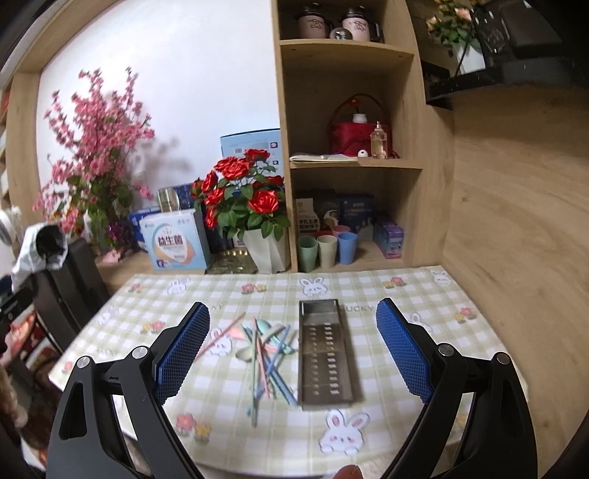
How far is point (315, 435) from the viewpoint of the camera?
0.904ft

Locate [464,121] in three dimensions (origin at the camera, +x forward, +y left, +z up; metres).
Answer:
(0.457, -0.521, 0.371)

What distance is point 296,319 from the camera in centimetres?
55.5

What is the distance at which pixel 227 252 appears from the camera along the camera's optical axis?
999 millimetres

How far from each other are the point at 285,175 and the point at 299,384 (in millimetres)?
518

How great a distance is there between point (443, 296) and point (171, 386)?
2.314ft

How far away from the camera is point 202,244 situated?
33.31 inches

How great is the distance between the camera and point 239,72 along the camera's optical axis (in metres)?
0.782

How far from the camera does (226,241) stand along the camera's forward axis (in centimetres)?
99.4

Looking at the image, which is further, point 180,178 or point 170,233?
point 180,178

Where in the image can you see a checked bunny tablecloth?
(387, 435)

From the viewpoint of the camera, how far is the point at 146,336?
494mm

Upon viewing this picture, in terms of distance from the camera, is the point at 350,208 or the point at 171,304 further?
the point at 350,208

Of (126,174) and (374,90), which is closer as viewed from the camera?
(374,90)

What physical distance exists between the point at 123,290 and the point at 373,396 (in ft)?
2.900

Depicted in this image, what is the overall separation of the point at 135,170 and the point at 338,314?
1225mm

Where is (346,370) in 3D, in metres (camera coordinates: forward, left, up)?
(0.392, -0.110, -0.248)

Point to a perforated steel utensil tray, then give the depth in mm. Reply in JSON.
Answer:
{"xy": [326, 354], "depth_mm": 444}

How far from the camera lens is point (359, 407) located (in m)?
0.315
